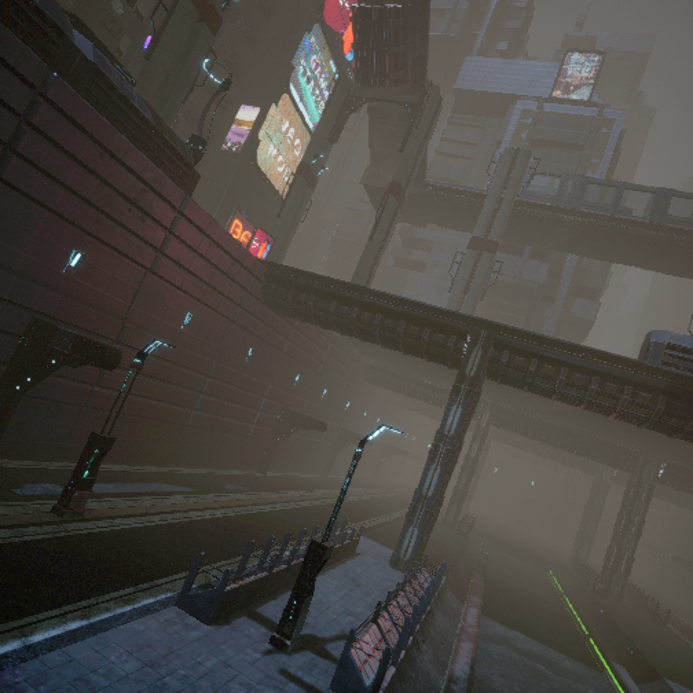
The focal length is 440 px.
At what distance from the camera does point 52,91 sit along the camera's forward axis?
14.4 meters

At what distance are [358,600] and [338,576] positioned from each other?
5.63 feet

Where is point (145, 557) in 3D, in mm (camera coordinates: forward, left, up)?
(12116, 5462, -5809)

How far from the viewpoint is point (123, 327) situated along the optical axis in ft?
61.5

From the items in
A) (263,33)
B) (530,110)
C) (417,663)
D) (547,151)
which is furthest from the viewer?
(530,110)

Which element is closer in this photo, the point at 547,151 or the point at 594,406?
the point at 594,406

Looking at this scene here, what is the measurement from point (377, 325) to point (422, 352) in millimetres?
2720

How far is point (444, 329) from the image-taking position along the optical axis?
2141 cm

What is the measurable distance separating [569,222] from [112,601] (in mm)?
36841

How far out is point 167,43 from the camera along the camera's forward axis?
866 inches

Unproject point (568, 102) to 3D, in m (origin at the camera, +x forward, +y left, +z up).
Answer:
(50.87, -25.75, 27.95)

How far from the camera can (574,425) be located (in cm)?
3491

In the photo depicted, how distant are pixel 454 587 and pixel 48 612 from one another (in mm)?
19637

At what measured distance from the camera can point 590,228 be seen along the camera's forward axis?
1323 inches

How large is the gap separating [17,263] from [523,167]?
32.8 m

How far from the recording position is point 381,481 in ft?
186

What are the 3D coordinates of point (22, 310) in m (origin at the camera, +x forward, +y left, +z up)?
(15.39, 10.52, 1.11)

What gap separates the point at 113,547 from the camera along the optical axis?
39.5 feet

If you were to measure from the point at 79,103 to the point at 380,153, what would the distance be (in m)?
27.3

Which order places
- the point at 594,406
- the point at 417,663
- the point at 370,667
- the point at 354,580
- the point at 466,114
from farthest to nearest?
1. the point at 466,114
2. the point at 594,406
3. the point at 354,580
4. the point at 417,663
5. the point at 370,667

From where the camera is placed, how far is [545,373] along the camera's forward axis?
63.8 ft

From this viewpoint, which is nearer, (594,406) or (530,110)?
(594,406)

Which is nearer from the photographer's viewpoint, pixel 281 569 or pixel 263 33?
pixel 281 569
